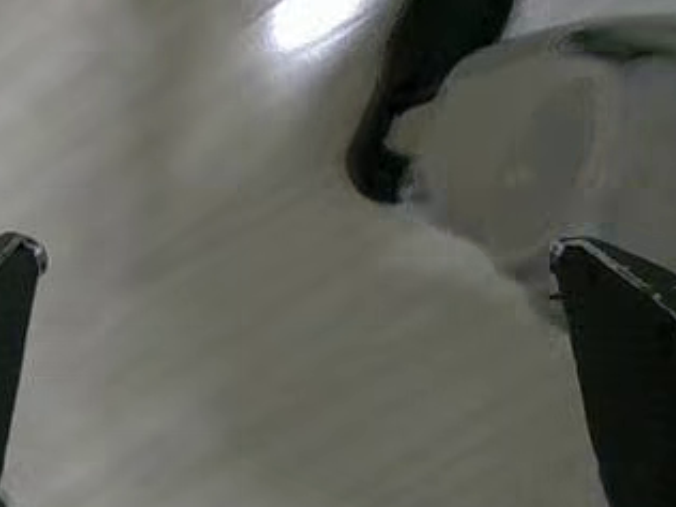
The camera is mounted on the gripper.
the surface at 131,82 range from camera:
614 mm
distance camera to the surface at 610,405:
103 mm
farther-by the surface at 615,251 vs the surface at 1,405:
20 mm
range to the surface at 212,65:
614 mm
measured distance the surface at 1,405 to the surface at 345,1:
552 mm
